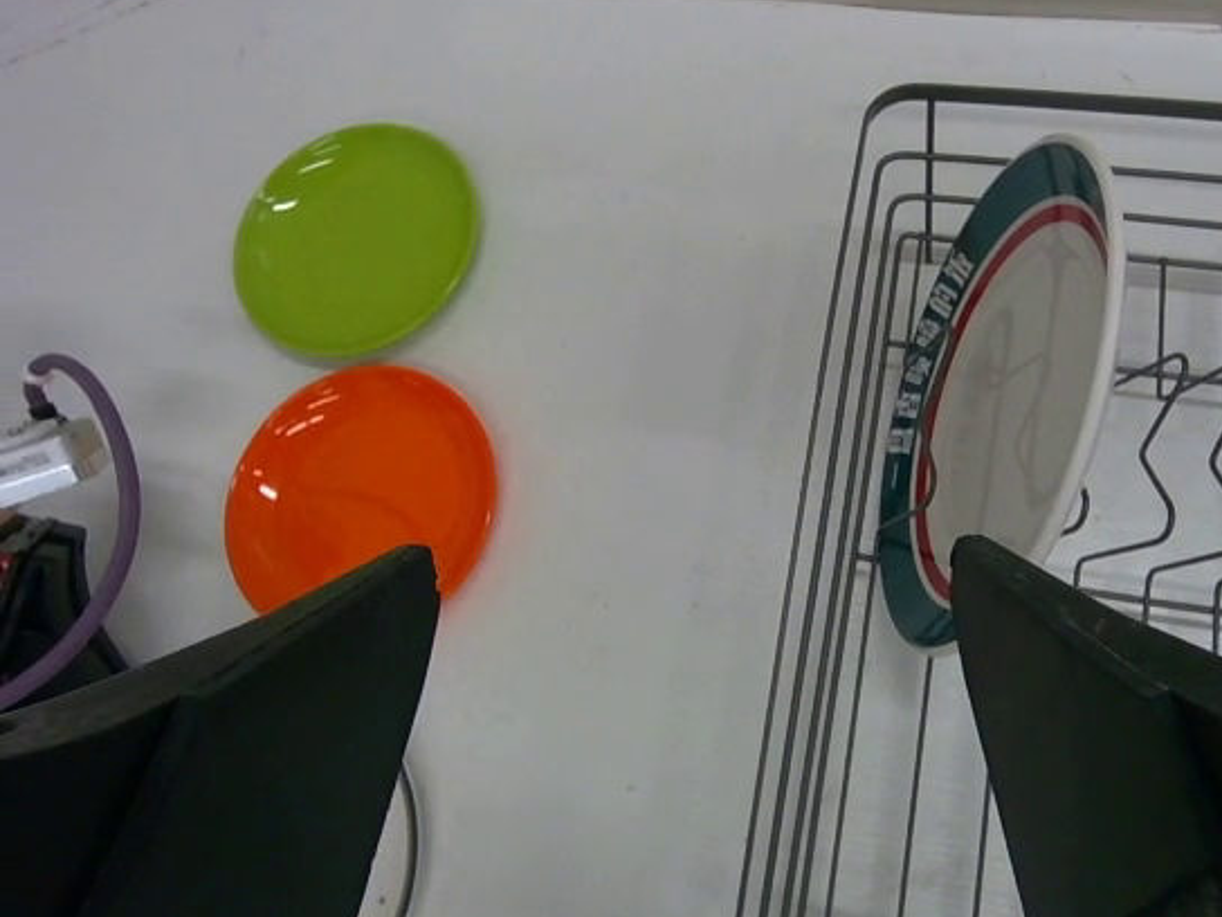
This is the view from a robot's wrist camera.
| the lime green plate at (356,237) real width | 0.151 m |
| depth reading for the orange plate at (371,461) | 0.475 m |
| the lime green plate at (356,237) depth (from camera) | 0.520 m |
